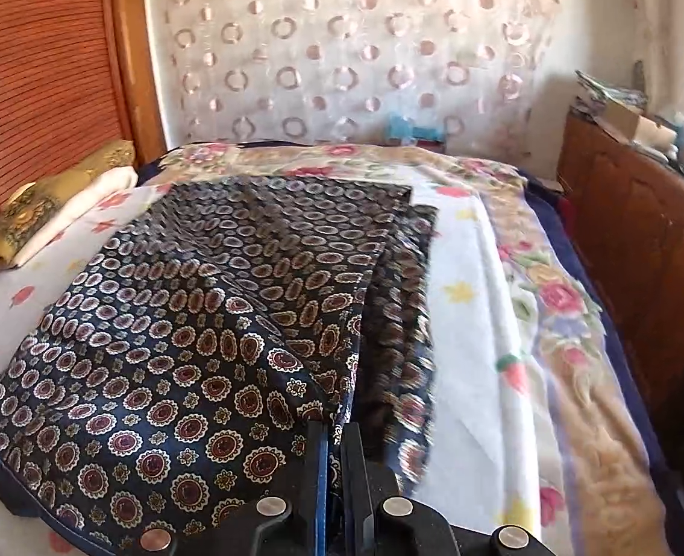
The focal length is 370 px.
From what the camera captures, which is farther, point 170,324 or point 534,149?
point 534,149

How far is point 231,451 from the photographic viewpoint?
151 millimetres

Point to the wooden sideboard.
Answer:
[654, 232]

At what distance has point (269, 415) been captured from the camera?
163mm

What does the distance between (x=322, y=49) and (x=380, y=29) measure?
31.6 centimetres

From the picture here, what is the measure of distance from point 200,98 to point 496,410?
2251 millimetres

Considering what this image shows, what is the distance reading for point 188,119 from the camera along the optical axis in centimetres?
198.9

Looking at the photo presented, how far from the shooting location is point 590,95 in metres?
1.57

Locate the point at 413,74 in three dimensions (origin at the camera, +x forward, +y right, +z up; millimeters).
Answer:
(1732, 365, 1065)

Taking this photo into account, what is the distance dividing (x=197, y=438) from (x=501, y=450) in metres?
0.16

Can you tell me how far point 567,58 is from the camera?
4.918 feet

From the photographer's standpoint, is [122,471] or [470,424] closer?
[122,471]

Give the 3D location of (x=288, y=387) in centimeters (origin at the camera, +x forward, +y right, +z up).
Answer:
(16.9, -2.5, -5.0)

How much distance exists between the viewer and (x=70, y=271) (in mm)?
342

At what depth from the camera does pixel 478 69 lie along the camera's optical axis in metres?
1.65

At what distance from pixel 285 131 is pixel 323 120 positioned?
0.706ft

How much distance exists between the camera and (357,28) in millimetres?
1637

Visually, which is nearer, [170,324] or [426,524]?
[426,524]

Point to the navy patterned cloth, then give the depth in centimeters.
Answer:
(190, 353), 19.8 centimeters
